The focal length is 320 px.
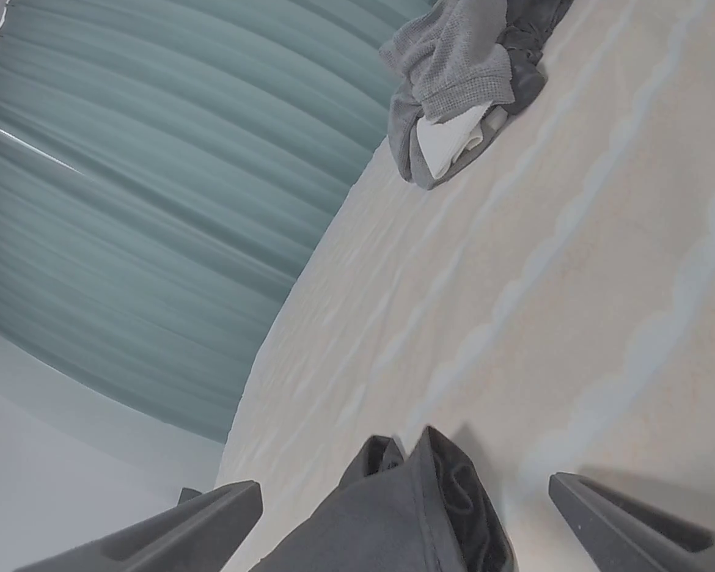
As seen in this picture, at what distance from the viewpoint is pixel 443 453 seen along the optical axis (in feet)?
0.402

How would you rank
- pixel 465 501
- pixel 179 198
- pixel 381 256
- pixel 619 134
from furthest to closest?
pixel 179 198, pixel 381 256, pixel 619 134, pixel 465 501

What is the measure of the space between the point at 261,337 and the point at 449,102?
185.9 centimetres

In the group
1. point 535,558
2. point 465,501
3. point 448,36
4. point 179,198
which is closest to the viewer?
point 535,558

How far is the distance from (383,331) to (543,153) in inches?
7.52

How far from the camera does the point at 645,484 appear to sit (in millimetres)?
57

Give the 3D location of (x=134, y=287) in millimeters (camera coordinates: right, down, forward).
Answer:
(-1366, -22, 1752)

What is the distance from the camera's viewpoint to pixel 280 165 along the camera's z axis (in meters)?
1.501

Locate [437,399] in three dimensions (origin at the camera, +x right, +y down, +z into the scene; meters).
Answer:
(0.045, 0.064, 0.166)

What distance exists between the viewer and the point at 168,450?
206.4 centimetres

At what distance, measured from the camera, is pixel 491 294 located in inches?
6.67

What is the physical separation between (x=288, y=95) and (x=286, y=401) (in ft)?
4.542

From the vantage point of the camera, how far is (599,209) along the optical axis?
0.124m

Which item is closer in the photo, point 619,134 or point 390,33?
point 619,134

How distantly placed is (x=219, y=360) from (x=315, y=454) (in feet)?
6.409

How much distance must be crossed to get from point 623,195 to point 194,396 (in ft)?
8.361

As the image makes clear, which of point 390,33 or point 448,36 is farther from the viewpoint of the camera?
point 390,33

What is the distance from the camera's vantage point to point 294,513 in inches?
10.34

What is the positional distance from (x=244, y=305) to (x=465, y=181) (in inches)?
68.64

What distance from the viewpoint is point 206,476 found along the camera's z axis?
206.3 cm

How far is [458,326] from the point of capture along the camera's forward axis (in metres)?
0.182

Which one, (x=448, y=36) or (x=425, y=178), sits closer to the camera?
(x=448, y=36)

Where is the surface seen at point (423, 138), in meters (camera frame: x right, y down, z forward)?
(0.067, -0.159, 0.322)
